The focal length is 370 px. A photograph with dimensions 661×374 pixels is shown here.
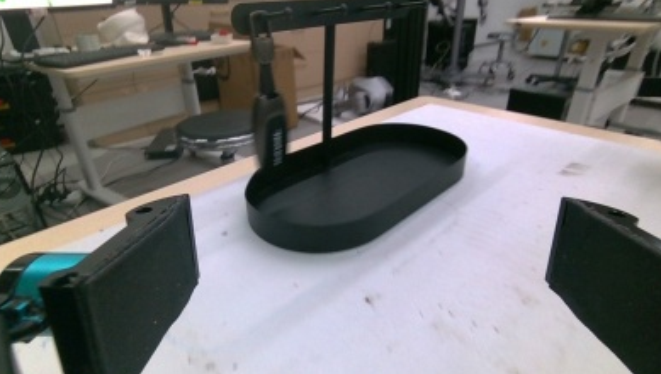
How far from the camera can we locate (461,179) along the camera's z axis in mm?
439

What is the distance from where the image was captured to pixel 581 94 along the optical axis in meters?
1.864

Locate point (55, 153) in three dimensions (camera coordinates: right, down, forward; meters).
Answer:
(-1.560, -0.188, 2.095)

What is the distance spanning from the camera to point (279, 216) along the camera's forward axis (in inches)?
14.66

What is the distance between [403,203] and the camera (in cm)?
35.0

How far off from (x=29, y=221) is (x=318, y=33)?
229.3 centimetres

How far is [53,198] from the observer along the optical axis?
1619 millimetres

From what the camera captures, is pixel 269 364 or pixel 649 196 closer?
pixel 269 364

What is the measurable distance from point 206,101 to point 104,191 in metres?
1.063

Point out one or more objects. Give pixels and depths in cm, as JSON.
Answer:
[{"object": "small dark fob", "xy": [269, 131], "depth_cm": 34.8}]

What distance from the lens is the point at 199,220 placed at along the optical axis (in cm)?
37.1

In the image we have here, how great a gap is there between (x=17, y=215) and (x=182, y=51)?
2.712 feet

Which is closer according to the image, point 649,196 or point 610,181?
point 649,196

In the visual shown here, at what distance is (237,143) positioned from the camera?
1136mm

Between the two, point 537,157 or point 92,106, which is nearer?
point 537,157

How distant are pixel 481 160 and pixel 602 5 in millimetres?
2088

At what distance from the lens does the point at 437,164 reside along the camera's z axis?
47.8 cm

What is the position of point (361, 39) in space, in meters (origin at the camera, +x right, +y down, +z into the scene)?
(0.276, -1.322, 3.322)
